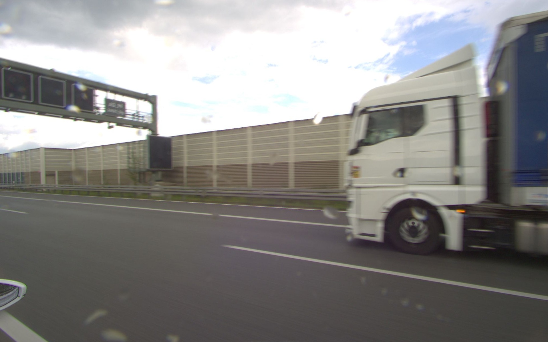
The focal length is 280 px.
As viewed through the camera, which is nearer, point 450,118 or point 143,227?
point 450,118

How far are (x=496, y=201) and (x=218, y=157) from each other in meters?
22.7

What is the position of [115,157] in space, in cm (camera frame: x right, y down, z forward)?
(-1985, -229, 3499)

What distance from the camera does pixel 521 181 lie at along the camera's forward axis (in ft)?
15.4

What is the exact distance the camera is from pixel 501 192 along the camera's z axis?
15.7ft

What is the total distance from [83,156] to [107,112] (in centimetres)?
2151

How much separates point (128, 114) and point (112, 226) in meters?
20.1

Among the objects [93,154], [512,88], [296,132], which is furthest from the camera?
[93,154]

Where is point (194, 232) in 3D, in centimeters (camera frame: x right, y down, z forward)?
(-224, 152, 784)

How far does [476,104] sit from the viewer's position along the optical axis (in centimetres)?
502

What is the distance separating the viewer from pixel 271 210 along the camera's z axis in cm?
1310

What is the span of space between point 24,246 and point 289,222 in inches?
276

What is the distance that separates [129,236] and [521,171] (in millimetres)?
8419

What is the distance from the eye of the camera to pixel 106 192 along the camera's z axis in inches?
1087

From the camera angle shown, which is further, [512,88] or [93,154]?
[93,154]

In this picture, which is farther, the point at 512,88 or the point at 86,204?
the point at 86,204

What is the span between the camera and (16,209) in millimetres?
13635

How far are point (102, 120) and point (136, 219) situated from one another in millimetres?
17190

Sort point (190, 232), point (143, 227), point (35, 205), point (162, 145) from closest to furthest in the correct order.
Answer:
point (190, 232)
point (143, 227)
point (35, 205)
point (162, 145)

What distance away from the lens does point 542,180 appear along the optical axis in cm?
488

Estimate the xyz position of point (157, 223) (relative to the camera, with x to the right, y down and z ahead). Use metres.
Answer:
(-3.91, 1.54, 9.43)

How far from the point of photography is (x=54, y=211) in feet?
42.1

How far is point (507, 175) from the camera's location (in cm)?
477
